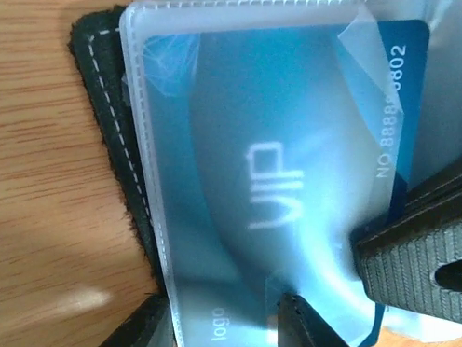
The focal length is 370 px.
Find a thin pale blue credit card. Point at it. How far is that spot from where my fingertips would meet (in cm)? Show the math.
Where the fingertips would meet: pixel (225, 315), depth: about 9.5 cm
Thin pale blue credit card: pixel (283, 141), depth: about 7.8 cm
Ahead = object depth - fingertip depth = 7.8 - 9.5 = -1.7 cm
Right of the fingertips: about 1.2 cm
Down from the fingertips: about -4.3 cm
Total distance = sqrt(ahead^2 + right^2 + down^2) = sqrt((-1.7)^2 + 1.2^2 + (-4.3)^2) = 4.8 cm
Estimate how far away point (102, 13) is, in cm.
6.6
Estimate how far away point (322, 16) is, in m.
0.069
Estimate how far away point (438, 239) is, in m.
0.075
